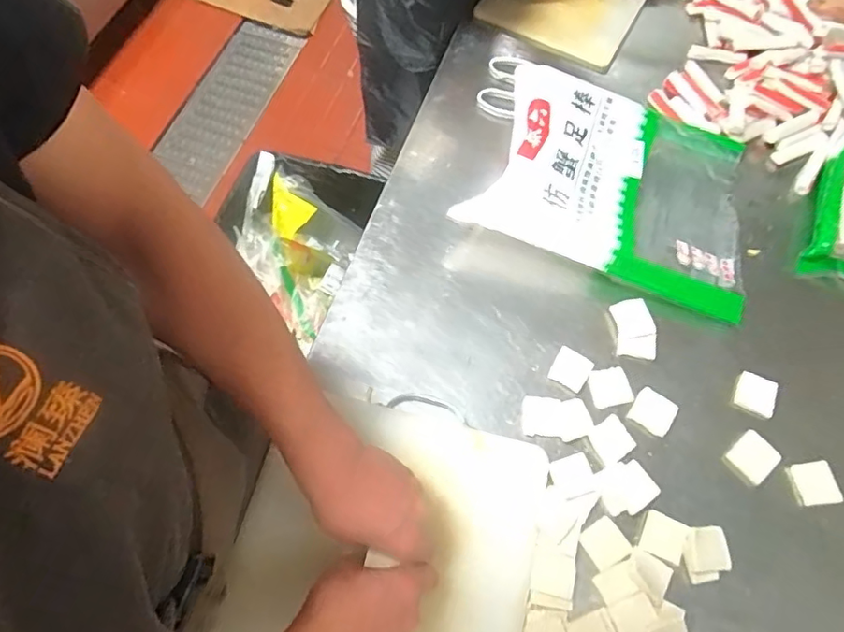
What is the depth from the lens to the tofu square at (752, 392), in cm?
66.8
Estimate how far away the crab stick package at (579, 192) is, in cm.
73.3
